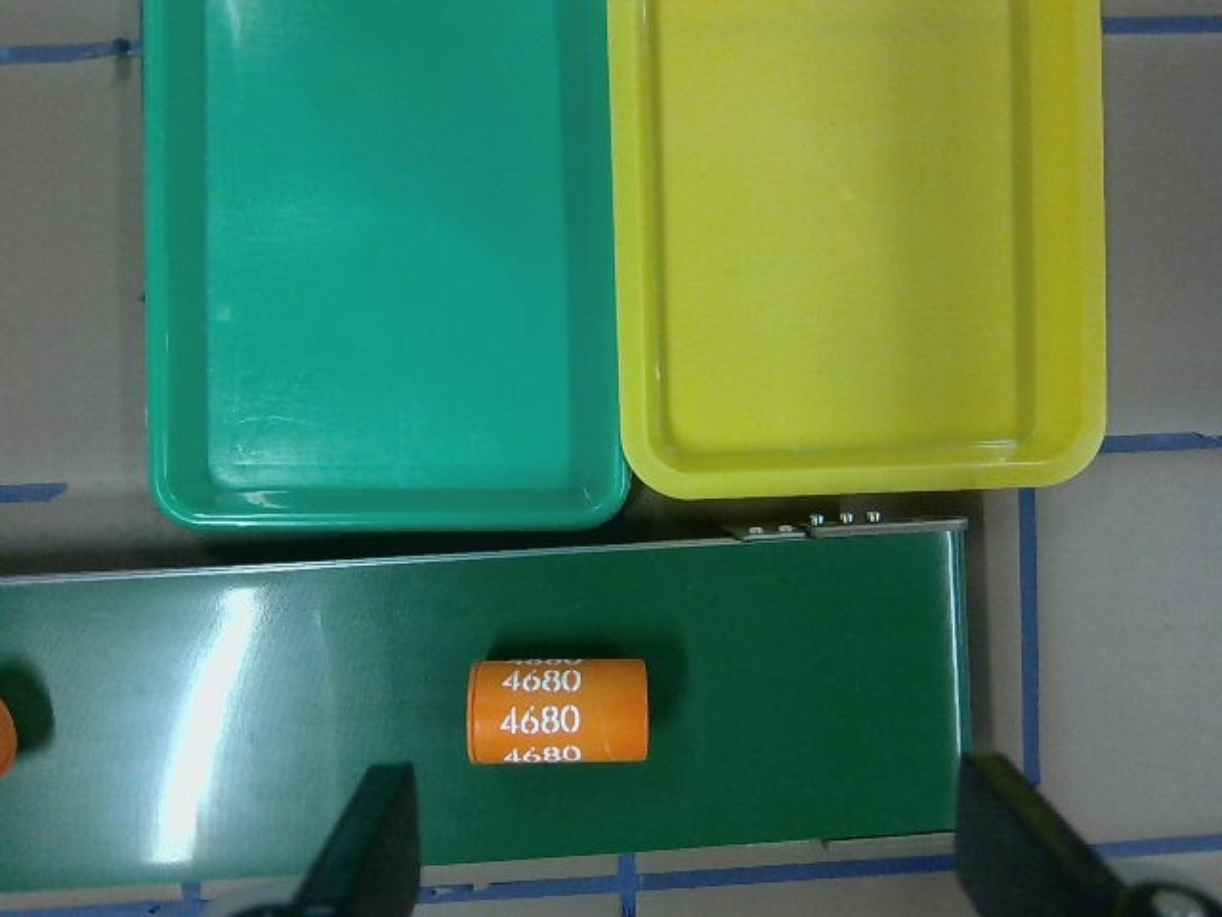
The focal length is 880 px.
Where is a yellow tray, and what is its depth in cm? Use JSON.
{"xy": [860, 182], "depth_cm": 50.0}
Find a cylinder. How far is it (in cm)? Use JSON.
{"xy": [537, 711], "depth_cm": 41.0}
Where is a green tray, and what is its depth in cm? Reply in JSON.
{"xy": [384, 253], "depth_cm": 48.9}
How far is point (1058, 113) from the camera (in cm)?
48.4
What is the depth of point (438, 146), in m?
0.488
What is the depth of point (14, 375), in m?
0.485
